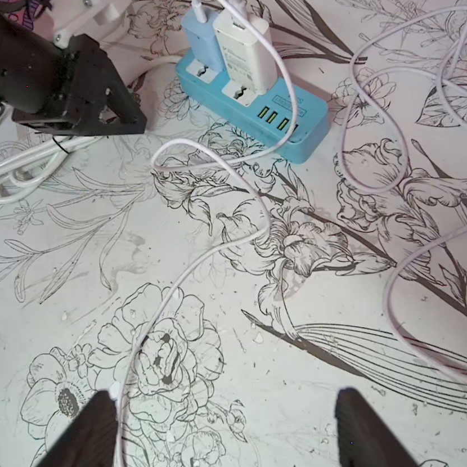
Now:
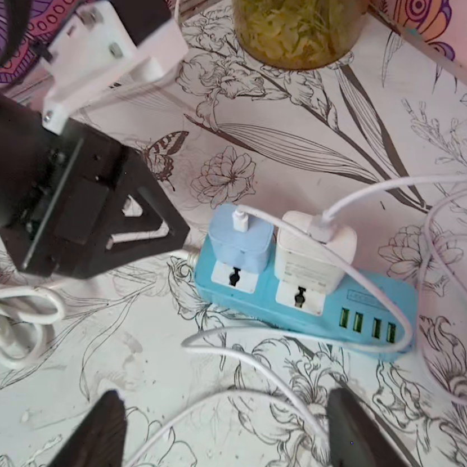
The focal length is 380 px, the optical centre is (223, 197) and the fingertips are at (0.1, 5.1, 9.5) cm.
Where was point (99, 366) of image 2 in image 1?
[113, 263]
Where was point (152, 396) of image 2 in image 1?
[159, 271]
